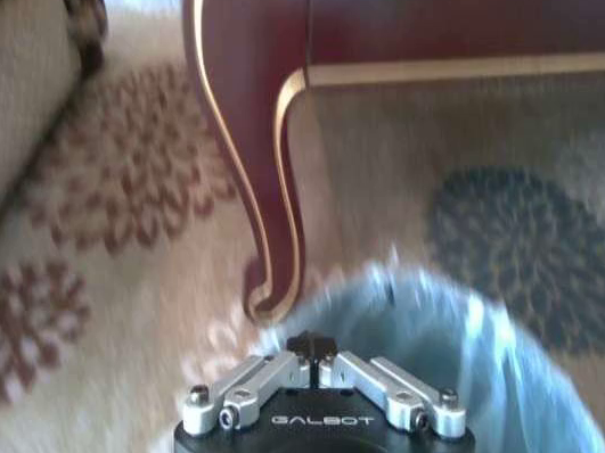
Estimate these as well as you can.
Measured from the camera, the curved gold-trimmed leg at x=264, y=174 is 482 mm away.
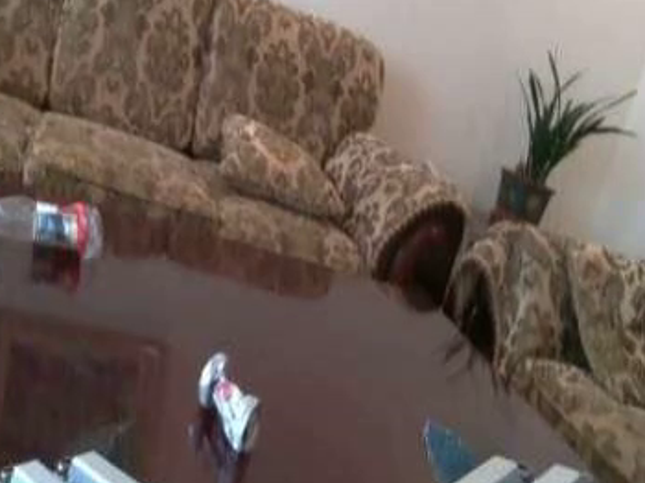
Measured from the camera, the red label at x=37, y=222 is 1019 mm away.
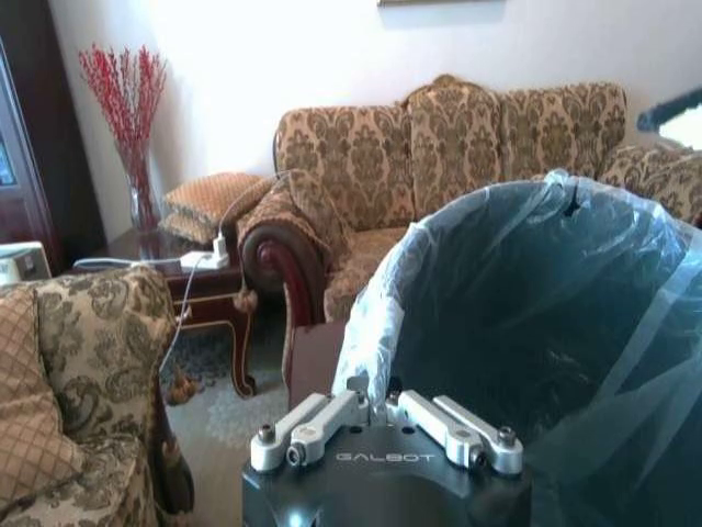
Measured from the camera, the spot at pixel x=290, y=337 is 1552 mm away.
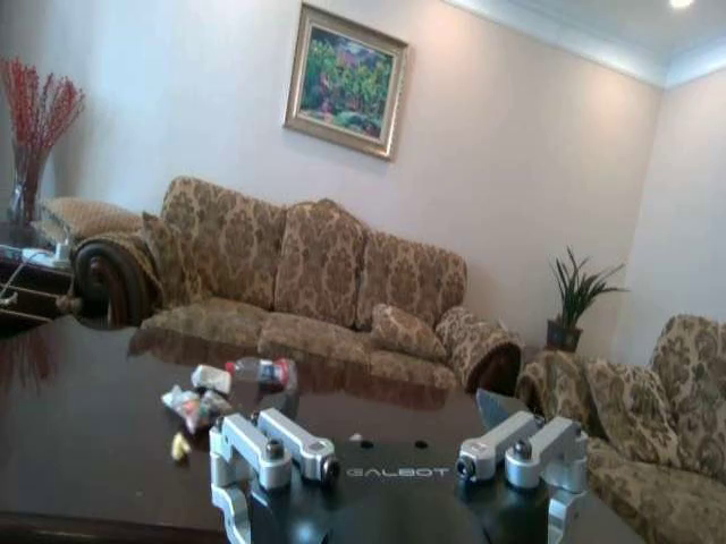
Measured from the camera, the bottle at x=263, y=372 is 1195 mm away.
